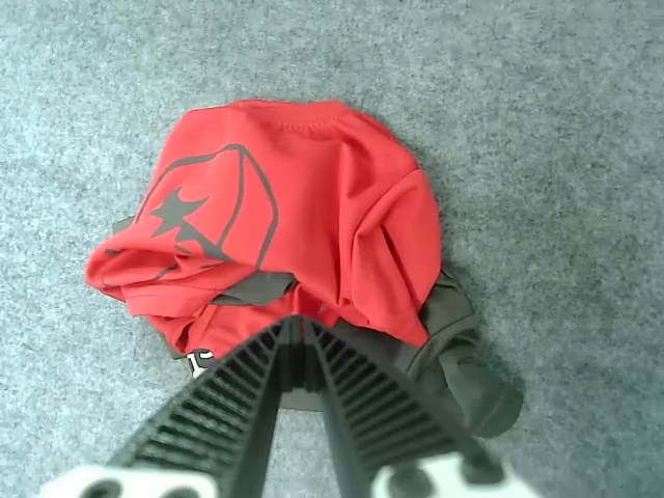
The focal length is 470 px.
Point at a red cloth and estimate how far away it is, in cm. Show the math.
Location: (307, 191)
Edges: (113, 235), (438, 216)
Apparent size = √((438 − 113)² + (235 − 216)²) = 326 px
Physical size ≈ 17.2 cm
Depth = focal length × physical size ÷ apparent size = 470 × 17.2 ÷ 326 = 24.8 cm
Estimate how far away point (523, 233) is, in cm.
29.1
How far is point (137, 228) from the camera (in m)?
0.24
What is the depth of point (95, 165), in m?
0.33
